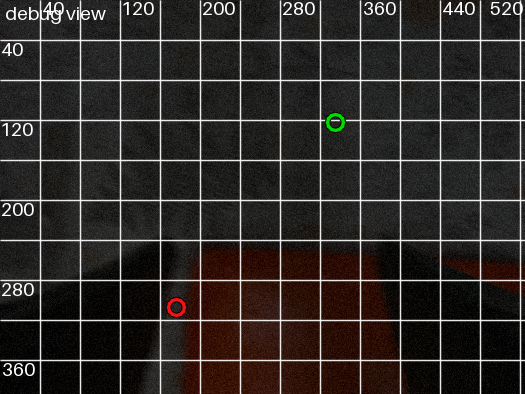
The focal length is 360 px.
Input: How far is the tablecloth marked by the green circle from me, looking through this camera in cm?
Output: About 29.1 cm
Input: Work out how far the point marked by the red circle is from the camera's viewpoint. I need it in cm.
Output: About 30.3 cm
